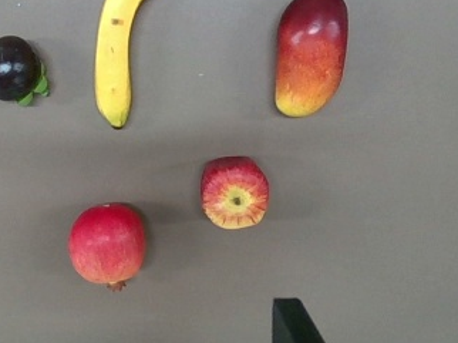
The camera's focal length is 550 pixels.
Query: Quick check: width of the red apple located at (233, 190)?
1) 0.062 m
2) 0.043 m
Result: 1) 0.062 m
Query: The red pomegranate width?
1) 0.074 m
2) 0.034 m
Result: 1) 0.074 m
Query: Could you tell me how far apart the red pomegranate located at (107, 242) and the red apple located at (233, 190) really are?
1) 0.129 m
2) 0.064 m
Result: 1) 0.129 m
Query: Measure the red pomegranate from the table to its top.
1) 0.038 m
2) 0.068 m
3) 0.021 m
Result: 2) 0.068 m
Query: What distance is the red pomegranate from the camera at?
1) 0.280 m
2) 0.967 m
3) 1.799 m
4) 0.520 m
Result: 4) 0.520 m
